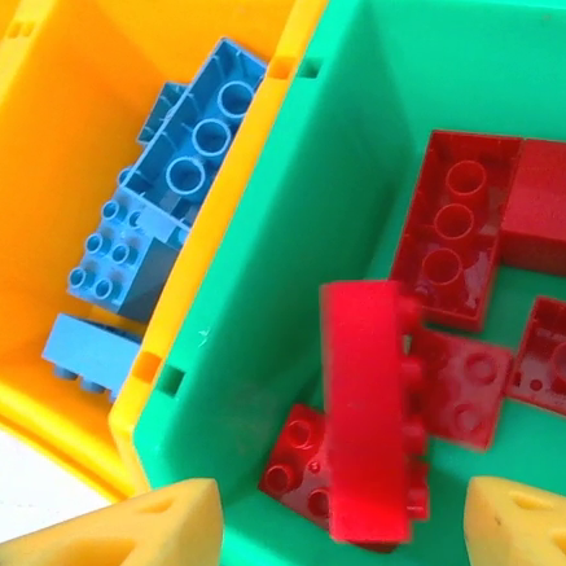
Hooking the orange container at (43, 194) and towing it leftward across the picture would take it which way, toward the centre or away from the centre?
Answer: Away from the centre
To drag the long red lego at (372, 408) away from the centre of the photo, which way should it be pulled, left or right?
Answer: Right
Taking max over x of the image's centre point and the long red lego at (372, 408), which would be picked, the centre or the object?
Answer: The object
